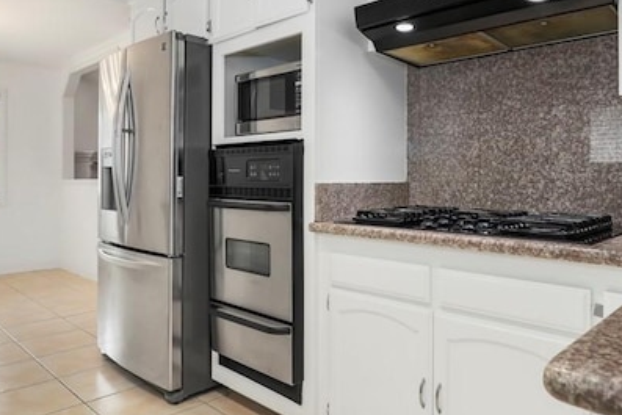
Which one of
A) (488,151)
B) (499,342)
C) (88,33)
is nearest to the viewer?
(499,342)

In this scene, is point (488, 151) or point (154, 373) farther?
point (154, 373)

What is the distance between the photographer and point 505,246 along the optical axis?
149 cm

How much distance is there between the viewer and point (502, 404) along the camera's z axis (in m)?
1.56

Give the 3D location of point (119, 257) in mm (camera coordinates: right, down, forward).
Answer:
(-1036, 267, 2867)

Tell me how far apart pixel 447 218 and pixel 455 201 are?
1.65 feet

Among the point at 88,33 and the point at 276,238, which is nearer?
the point at 276,238

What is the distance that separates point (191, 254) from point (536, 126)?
5.56 ft

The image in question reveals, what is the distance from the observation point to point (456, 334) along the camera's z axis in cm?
165

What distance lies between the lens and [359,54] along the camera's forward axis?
7.49ft

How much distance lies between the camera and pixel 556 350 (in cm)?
143

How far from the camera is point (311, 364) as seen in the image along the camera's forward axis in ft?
7.09

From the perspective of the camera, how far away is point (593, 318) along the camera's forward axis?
1.35 m

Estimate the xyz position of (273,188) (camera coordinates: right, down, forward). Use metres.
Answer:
(-0.16, -0.09, 2.25)

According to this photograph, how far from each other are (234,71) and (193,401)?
1.66 m

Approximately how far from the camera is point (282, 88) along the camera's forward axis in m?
2.30

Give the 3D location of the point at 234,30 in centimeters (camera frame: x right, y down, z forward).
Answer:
(-37, -86, 246)

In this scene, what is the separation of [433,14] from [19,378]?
9.38 feet

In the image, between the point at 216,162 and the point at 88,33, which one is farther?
the point at 88,33

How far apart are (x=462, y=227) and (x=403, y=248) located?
217mm

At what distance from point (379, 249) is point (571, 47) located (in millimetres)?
1119

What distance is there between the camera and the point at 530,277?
1.47 meters

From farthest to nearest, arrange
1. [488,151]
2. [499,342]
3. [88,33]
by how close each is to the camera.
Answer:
1. [88,33]
2. [488,151]
3. [499,342]
